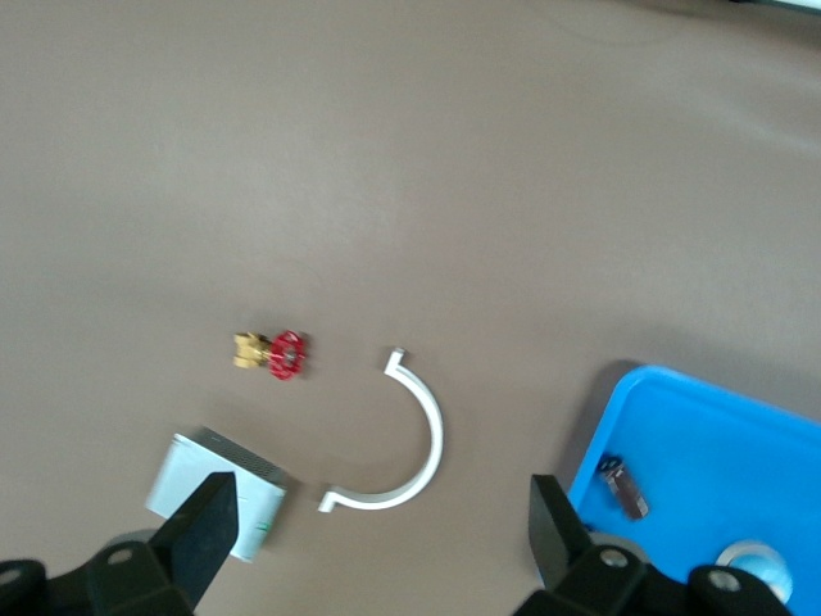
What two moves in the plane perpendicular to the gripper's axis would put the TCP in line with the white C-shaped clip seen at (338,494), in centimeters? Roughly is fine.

7 cm left, 17 cm down

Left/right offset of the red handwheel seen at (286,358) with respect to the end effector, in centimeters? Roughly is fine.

12 cm left

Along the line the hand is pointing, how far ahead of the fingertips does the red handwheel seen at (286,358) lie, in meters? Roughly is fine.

0.35 m

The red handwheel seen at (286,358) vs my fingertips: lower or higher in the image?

higher

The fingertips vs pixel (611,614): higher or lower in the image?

higher

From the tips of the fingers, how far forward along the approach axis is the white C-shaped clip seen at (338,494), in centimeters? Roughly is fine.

37 cm

